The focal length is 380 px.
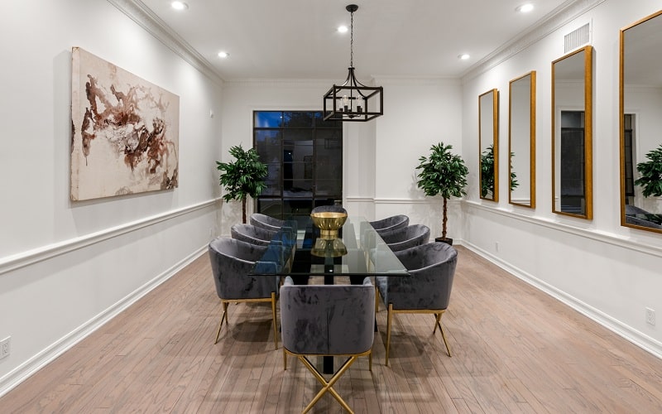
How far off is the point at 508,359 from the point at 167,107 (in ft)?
14.6

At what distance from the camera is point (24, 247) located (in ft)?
8.29

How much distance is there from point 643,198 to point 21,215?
454 cm

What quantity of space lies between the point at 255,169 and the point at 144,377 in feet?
14.6

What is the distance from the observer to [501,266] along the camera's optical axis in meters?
5.50

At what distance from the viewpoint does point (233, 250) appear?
3301 mm

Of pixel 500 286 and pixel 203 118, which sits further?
pixel 203 118

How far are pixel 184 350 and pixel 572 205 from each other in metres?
3.92

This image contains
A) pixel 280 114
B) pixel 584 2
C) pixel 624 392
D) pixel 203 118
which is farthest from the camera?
pixel 280 114

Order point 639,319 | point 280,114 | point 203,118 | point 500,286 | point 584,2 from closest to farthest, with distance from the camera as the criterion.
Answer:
1. point 639,319
2. point 584,2
3. point 500,286
4. point 203,118
5. point 280,114

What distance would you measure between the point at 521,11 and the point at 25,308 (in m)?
5.18

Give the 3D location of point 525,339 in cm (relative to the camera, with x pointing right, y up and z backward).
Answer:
(161, -110, -316)

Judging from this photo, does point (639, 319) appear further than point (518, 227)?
No

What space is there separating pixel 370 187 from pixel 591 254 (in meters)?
4.15

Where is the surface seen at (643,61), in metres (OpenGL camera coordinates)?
(2.49, 1.16, -3.06)

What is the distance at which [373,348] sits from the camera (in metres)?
2.98

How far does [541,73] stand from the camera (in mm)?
4527

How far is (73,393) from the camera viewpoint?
2.34m

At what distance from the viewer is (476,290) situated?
4484 mm

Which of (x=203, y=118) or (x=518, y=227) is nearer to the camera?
(x=518, y=227)

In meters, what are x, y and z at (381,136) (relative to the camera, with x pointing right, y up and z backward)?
(0.92, 1.28, -6.91)

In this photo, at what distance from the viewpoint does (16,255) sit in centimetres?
245

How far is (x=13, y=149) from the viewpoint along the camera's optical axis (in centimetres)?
243
